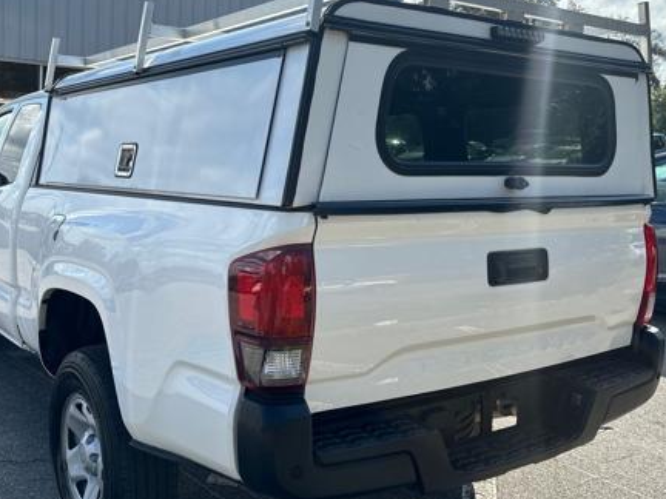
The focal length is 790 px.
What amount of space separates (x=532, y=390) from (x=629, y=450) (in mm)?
1750

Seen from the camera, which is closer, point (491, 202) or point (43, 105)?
point (491, 202)

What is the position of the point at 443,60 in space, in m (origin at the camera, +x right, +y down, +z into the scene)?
(0.39, -0.67, 2.79)

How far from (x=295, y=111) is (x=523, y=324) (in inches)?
48.6

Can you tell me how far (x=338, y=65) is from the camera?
8.05 ft

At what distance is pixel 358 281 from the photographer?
2468 millimetres

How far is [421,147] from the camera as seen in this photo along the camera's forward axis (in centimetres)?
281

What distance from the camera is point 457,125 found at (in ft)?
9.61

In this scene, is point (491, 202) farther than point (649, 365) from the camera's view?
No

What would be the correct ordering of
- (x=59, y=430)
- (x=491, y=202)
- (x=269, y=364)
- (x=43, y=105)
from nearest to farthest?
(x=269, y=364) < (x=491, y=202) < (x=59, y=430) < (x=43, y=105)

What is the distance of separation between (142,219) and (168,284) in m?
0.38

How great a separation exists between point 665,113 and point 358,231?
53822 mm

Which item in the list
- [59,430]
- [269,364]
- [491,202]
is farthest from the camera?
[59,430]

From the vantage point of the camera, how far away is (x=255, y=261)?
2338 mm

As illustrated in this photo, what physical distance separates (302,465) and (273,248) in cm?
65

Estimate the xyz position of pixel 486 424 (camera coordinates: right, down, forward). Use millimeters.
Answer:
(571, 653, 3007)

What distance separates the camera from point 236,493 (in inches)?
148

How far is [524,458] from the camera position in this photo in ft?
9.58

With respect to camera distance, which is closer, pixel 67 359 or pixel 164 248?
pixel 164 248

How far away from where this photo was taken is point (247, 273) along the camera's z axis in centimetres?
234

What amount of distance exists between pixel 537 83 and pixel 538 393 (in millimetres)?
1236

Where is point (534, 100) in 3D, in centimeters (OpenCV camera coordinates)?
(81, -60, 321)

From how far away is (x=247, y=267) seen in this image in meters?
2.35
